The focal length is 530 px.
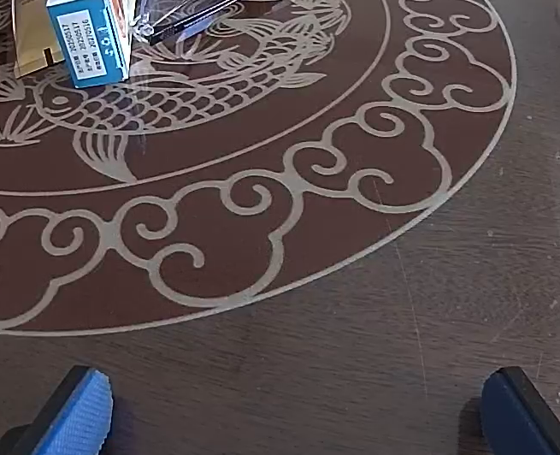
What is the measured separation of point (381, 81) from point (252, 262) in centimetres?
9.7

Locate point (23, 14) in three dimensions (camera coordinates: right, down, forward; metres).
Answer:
(-0.130, -0.107, 0.229)

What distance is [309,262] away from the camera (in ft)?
0.494

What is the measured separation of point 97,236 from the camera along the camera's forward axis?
158 mm

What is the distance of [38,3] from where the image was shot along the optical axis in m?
0.231

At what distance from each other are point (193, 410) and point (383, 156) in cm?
10.3

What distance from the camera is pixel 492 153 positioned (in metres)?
0.176

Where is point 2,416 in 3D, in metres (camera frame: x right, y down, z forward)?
(-0.075, 0.051, 0.122)

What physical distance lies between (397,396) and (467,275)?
1.69 inches

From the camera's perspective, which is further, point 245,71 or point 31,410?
point 245,71

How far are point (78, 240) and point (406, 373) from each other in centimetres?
10.5

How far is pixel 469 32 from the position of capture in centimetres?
22.6

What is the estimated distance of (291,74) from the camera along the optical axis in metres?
0.205

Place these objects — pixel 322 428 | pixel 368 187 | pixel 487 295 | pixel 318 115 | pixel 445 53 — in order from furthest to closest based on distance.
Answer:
pixel 445 53, pixel 318 115, pixel 368 187, pixel 487 295, pixel 322 428

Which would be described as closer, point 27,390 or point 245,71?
point 27,390

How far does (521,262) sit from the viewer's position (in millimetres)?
148

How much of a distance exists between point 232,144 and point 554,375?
12.6cm

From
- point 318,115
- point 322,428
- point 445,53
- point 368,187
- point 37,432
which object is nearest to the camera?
point 37,432

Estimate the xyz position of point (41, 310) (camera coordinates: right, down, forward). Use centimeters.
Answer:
(-7.0, 2.4, 14.2)

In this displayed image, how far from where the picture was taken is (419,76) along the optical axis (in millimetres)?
203

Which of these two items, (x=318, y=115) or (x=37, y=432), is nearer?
(x=37, y=432)

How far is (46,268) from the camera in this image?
0.495 ft

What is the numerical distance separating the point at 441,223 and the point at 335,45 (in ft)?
0.329
